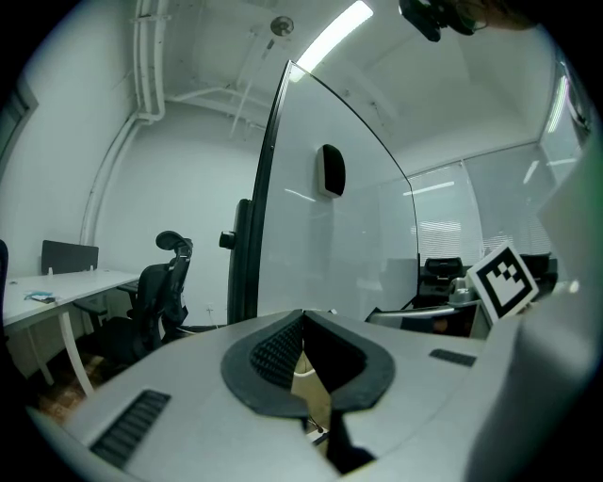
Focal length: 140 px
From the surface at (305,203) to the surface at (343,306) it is 24.3 cm.
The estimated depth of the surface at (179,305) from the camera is 112.0 cm.
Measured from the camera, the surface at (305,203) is 26.1 cm away.
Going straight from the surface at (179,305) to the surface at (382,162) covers 201.0 cm.
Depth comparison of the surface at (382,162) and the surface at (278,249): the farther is the surface at (382,162).
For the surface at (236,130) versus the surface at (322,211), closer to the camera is the surface at (322,211).
